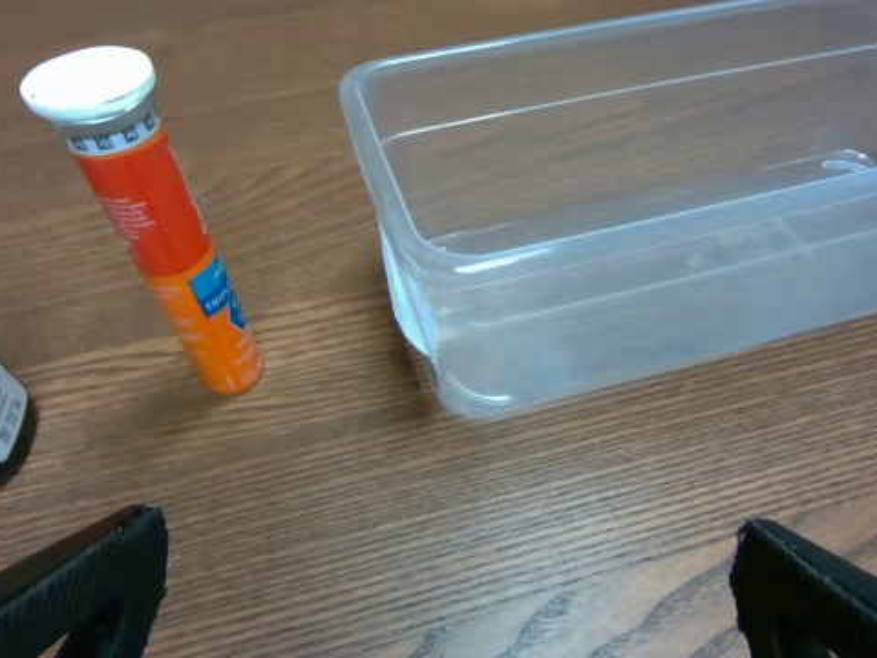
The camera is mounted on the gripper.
In the wrist camera image, does the white cap at <90, 83> need to be moved right or left to be at the container at <684, 183>? Answer: right
To be at the container at <684, 183>, must the white cap at <90, 83> go farther from the camera or closer to it? Answer: farther
robot gripper, avoid the white cap at <90, 83>: which vertical image direction? Answer: down
